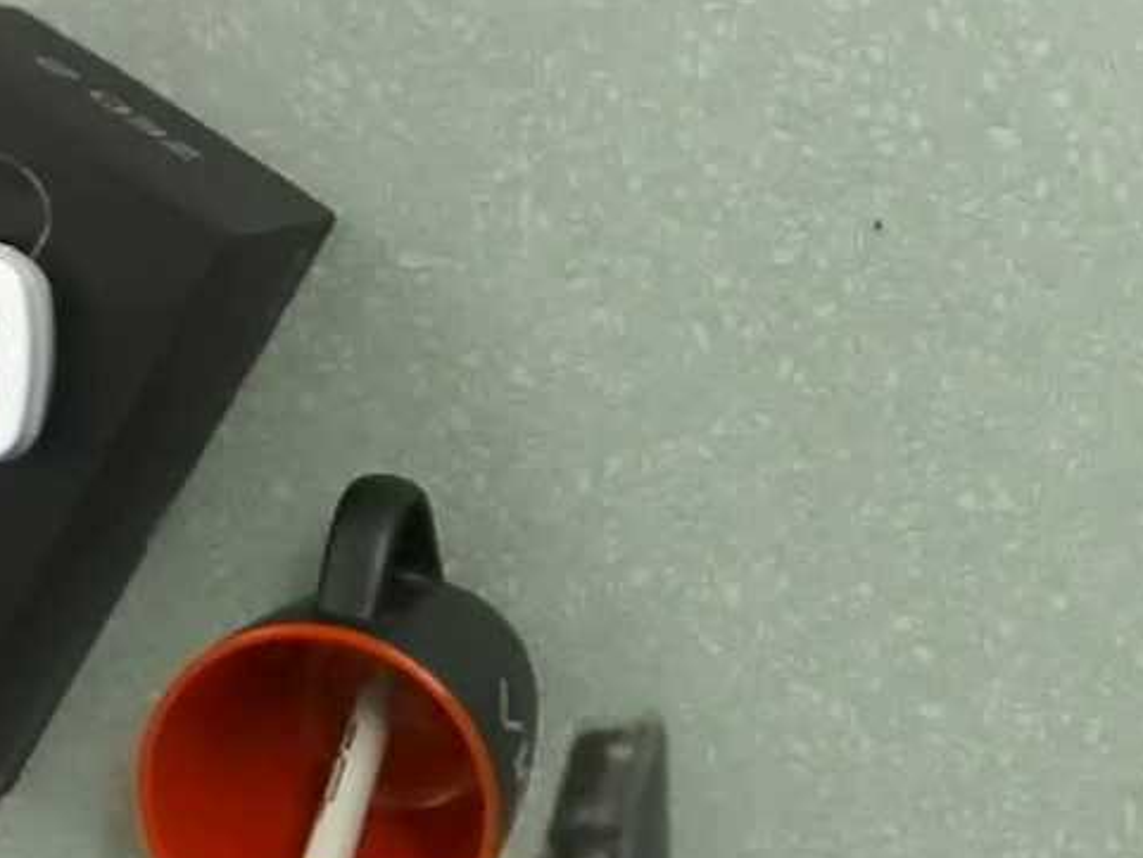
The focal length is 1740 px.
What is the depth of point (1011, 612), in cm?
47.7
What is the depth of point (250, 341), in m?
0.462
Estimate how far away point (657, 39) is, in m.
0.449
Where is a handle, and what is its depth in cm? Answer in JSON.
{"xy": [379, 554], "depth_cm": 41.4}
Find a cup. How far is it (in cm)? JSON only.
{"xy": [241, 737], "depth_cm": 45.5}
